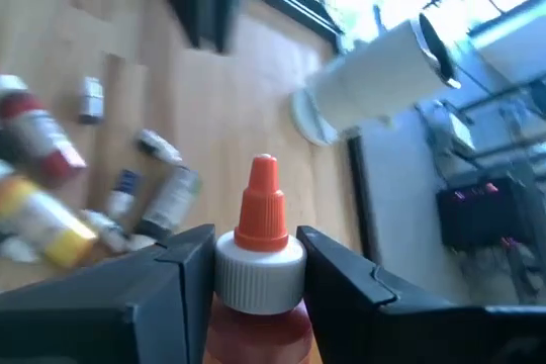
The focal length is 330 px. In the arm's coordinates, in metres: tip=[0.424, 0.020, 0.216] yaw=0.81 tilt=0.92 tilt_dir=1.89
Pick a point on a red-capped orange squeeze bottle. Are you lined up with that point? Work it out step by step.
Red-capped orange squeeze bottle: at (259, 325)
Going straight down, the gripper lands at: (103, 293)
Error right in the picture ~ -0.008 m (as if seen from straight overhead; perspective puts the point's pixel right of the landing spot)
Error up in the picture ~ -0.026 m
Picture right, in the arm's axes = (cos(yaw), sin(yaw)) = (cos(0.81), sin(0.81)) = (0.689, 0.724)
Picture up, in the arm's axes = (-sin(yaw), cos(yaw)) = (-0.724, 0.689)
Move = error right * picture right + error up * picture up = -0.008 * (0.689, 0.724) + (-0.026) * (-0.724, 0.689) = (0.013, -0.024) m
Target = tip + move = (0.424, 0.020) + (0.013, -0.024) = (0.437, -0.004) m
Length of the move = sqrt(0.013**2 + (-0.024)**2) = 0.027 m
Lined up (within 0.02 m)? 0.027 >= 0.02, so no
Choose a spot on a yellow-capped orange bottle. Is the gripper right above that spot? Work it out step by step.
Yellow-capped orange bottle: at (16, 202)
Going straight down, the gripper lands at: (103, 293)
Error right in the picture ~ -0.080 m
Error up in the picture ~ 0.055 m
Picture right, in the arm's axes = (cos(yaw), sin(yaw)) = (cos(0.81), sin(0.81)) = (0.689, 0.724)
Picture up, in the arm's axes = (-sin(yaw), cos(yaw)) = (-0.724, 0.689)
Move = error right * picture right + error up * picture up = -0.080 * (0.689, 0.724) + 0.055 * (-0.724, 0.689) = (-0.095, -0.020) m
Target = tip + move = (0.424, 0.020) + (-0.095, -0.020) = (0.329, 0.000) m
Length of the move = sqrt((-0.095)**2 + (-0.020)**2) = 0.097 m
Lined up (within 0.02 m)? 0.097 >= 0.02, so no
